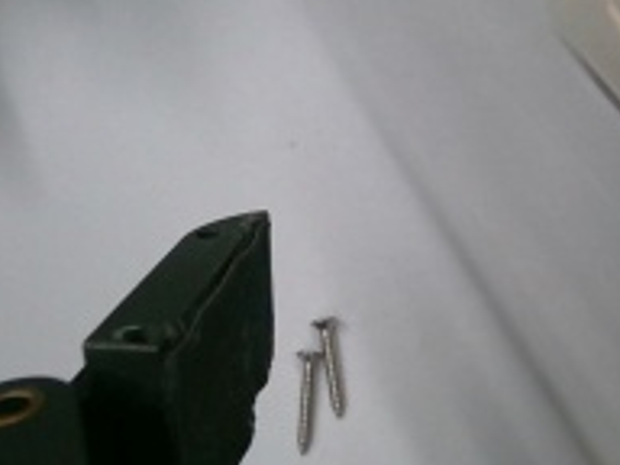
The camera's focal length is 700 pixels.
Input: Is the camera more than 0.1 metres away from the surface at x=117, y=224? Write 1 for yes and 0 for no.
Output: 1
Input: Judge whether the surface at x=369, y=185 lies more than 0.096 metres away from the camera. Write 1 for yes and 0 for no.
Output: 1
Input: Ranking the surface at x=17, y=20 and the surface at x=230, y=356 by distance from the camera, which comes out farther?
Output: the surface at x=17, y=20
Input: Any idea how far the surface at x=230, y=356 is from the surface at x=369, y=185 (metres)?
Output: ~0.121 metres
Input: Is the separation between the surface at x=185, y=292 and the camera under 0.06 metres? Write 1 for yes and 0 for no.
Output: 0
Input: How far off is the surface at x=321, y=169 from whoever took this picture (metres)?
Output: ~0.204 metres
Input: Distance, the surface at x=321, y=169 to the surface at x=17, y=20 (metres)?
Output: ~0.123 metres
